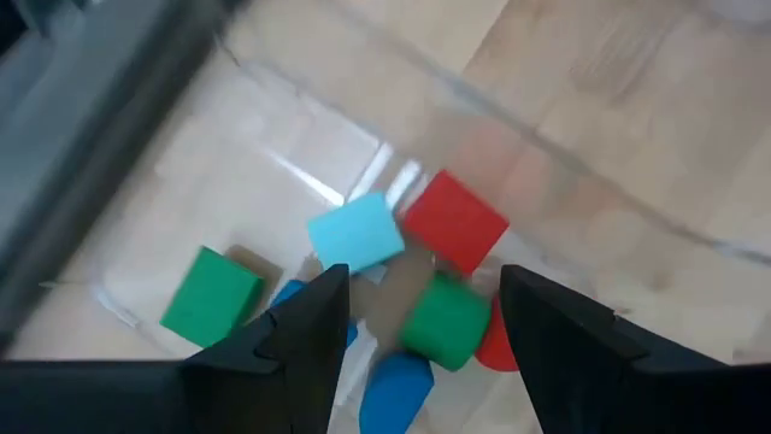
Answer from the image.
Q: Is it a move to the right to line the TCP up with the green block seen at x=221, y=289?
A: No.
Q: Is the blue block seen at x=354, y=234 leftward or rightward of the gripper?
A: Left.
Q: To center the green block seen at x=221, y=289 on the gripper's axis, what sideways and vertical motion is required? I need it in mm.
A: Left 84 mm; down 32 mm.
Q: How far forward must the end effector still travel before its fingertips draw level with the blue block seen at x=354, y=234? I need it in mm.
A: 63 mm.
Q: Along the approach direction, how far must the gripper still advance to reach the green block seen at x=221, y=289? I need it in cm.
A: 5.5 cm.
